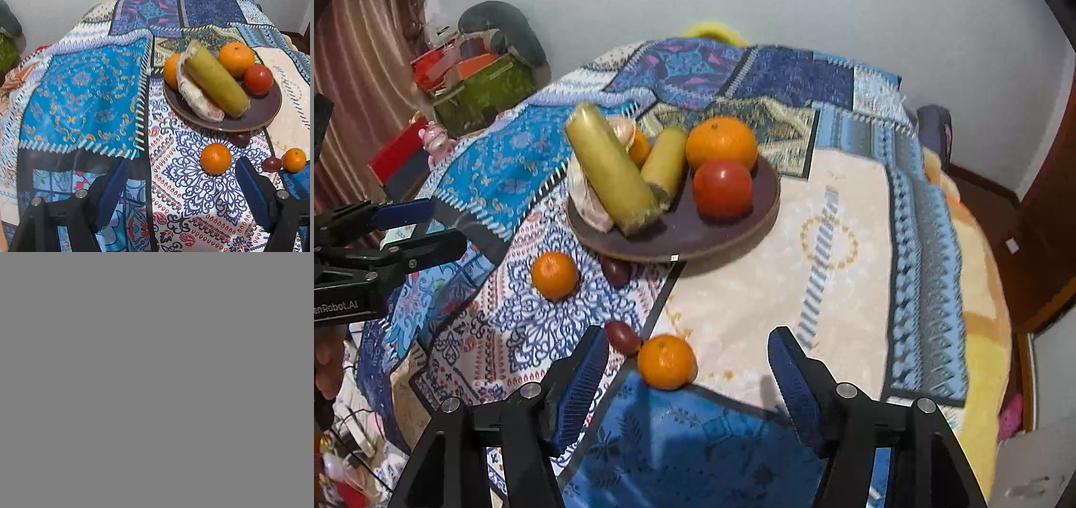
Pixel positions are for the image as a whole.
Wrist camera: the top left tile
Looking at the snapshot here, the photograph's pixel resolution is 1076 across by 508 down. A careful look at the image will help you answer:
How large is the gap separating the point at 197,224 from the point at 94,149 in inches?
5.90

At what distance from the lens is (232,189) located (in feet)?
0.59

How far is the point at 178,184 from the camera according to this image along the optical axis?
0.19m

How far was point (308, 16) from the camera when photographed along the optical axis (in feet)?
3.63

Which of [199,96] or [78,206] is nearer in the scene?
[78,206]

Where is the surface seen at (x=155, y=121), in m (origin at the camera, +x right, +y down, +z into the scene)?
(0.001, -0.006, 0.230)

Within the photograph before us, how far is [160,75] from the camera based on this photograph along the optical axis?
298 mm

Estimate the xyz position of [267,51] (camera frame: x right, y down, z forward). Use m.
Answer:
(0.264, -0.177, 0.318)

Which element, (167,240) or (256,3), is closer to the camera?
(167,240)

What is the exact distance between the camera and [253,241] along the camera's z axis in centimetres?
13.6

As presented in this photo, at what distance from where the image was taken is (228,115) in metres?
0.23

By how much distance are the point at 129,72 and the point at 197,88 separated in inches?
5.70

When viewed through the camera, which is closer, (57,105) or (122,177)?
(122,177)

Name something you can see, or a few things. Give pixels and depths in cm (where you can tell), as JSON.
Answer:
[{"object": "red tomato", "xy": [258, 79], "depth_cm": 21.5}, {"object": "pale peeled fruit", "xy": [196, 98], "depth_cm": 20.3}, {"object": "dark brown plate", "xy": [272, 112], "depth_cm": 20.3}, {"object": "smaller orange", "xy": [171, 70]}, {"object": "patchwork bedspread", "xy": [84, 90], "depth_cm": 26.0}]

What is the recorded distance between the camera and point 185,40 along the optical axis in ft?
1.24

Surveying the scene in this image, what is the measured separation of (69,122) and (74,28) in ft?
1.03

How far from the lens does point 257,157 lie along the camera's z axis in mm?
197

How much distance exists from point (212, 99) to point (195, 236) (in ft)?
0.55
